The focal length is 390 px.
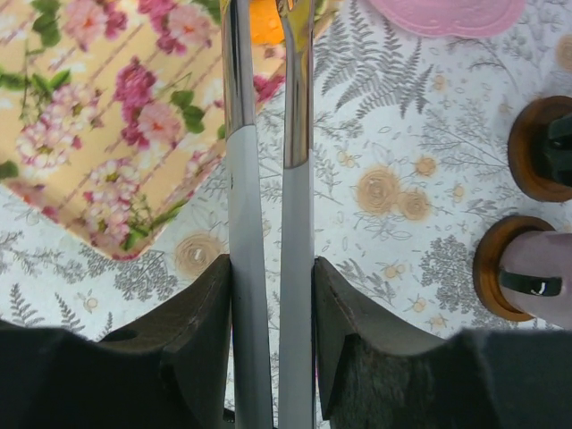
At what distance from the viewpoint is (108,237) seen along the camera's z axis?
0.30 meters

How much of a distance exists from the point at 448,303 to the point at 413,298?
4.0 cm

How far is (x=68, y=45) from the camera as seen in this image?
0.28 metres

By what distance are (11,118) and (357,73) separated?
28.1 centimetres

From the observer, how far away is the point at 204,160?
0.31 metres

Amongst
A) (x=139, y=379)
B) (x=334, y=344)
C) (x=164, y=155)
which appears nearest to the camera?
(x=139, y=379)

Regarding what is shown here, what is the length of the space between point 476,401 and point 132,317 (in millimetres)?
316

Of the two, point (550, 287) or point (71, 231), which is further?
point (550, 287)

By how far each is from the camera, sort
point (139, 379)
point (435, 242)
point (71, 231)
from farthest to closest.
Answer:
point (435, 242) → point (71, 231) → point (139, 379)

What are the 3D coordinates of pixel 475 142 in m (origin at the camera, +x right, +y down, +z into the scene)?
(0.187, -0.071, 0.387)

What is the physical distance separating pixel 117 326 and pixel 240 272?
0.736 feet

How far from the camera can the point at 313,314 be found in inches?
5.07

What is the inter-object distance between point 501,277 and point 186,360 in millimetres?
347

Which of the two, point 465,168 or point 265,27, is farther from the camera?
point 465,168

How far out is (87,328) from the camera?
11.81 inches

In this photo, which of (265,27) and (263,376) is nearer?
(263,376)

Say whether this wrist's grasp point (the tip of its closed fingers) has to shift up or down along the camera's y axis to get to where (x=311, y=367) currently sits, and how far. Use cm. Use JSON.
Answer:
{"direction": "down", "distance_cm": 2.8}

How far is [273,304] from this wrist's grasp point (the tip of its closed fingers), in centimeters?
19.8

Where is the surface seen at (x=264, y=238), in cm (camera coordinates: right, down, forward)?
(-1.8, 2.1, 33.5)

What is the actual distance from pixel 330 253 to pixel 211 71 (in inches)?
7.29

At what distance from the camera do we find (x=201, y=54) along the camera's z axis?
30.7 centimetres

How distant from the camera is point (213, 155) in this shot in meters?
0.31

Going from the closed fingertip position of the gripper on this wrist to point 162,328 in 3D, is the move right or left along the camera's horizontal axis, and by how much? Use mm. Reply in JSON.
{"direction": "left", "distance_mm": 20}

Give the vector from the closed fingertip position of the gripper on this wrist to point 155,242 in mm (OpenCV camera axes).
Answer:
(-101, 3, 162)

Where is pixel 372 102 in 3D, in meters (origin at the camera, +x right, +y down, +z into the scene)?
(0.078, -0.102, 0.355)

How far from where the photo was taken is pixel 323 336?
0.362 ft

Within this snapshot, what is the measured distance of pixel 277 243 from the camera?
33.8 centimetres
